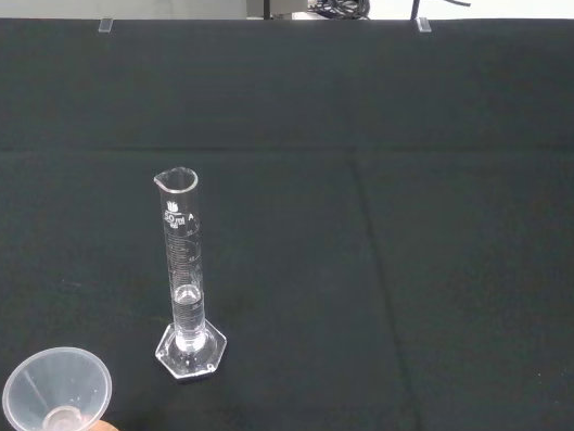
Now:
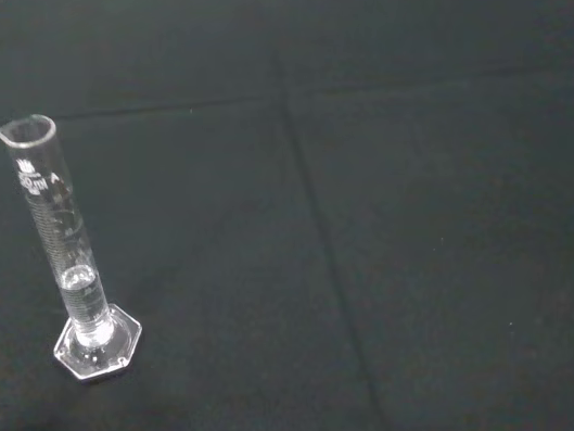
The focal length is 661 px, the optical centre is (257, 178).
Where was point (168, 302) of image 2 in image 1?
[248, 322]
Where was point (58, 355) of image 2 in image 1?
[158, 356]
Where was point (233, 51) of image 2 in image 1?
[310, 103]
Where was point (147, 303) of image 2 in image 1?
[230, 321]
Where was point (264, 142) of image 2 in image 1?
[334, 190]
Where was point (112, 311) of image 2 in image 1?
[202, 324]
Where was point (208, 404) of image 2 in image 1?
[280, 412]
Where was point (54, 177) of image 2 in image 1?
[191, 216]
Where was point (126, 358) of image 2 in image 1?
[214, 365]
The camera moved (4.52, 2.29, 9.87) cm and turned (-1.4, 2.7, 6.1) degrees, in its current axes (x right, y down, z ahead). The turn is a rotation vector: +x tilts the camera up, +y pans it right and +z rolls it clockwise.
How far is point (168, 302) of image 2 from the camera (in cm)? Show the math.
Match in image 1: (248, 322)
Lens distortion: small
With the camera's turn undone = (248, 322) rotated by (1.4, -2.7, -6.1) degrees = (231, 307)
Disparity in x = 231 - 168 = 63 px
Pixels from centre = 231 - 257 = -26 px
Depth = (focal length × move right - pixels from centre × move ahead) / disparity = (661 × 4.52 - (-26) × 9.87) / 63 = (2987.72 - (-256.62)) / 63 = 3244.34 / 63 = 51.5 cm
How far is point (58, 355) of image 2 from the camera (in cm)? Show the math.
Match in image 1: (158, 356)
Lens distortion: small
With the camera's turn undone = (158, 356) rotated by (1.4, -2.7, -6.1) degrees = (145, 351)
Disparity in x = 145 - 58 = 87 px
Pixels from centre = 145 - 257 = -112 px
Depth = (focal length × move right - pixels from centre × move ahead) / disparity = (661 × 4.52 - (-112) × 9.87) / 87 = (2987.72 - (-1105.44)) / 87 = 4093.16 / 87 = 47.0 cm
